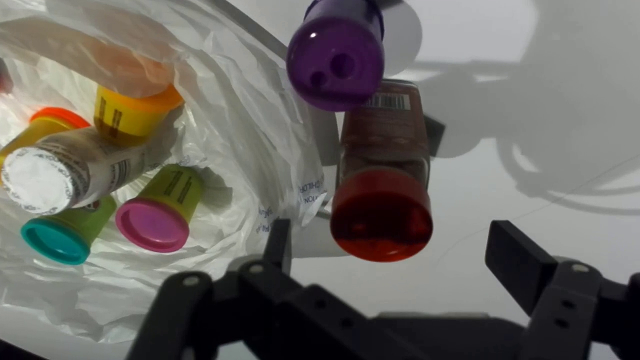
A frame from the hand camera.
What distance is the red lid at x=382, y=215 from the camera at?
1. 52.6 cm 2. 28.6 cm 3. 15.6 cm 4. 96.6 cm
3
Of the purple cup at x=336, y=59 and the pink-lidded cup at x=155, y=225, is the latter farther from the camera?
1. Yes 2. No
1
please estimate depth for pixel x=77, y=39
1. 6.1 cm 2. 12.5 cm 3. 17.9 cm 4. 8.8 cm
3
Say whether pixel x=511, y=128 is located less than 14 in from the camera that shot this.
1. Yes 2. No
1
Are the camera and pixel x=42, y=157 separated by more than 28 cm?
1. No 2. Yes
1
